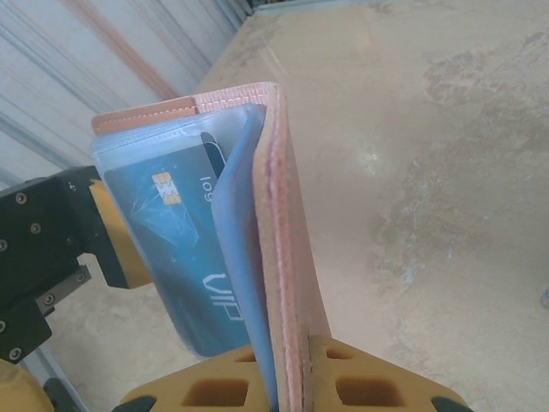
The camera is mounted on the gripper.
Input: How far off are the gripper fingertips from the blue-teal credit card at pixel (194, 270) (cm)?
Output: Around 5.3 centimeters
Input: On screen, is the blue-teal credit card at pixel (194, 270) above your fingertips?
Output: Yes
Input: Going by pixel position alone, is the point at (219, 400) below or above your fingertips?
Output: Below
